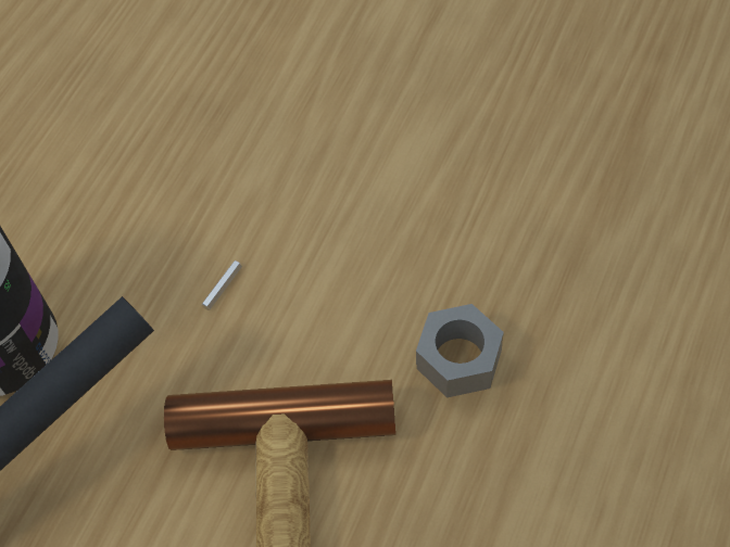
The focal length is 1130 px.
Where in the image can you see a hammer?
(280, 439)

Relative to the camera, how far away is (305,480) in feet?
1.736

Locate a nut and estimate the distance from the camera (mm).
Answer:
[464, 329], 574 mm

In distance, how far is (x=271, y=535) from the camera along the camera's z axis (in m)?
0.509

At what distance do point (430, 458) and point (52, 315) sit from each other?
0.688 ft

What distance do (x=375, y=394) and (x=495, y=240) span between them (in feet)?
0.405

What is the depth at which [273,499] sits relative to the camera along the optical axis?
1.697 ft

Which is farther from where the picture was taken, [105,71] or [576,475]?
[105,71]

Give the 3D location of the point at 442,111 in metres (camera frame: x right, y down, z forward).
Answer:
(0.045, -0.094, 0.660)

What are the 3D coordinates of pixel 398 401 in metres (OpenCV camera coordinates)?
(0.017, 0.064, 0.567)

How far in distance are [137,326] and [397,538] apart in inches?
6.15

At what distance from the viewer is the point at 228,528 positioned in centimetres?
53.8

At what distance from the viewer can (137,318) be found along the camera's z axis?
51.5 cm

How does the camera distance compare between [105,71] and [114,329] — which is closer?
[114,329]

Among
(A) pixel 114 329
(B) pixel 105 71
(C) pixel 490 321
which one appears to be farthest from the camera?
(B) pixel 105 71

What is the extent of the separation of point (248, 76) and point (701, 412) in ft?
1.066

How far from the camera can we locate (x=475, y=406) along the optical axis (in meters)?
0.563

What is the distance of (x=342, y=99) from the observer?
669mm

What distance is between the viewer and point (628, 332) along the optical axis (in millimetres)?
580
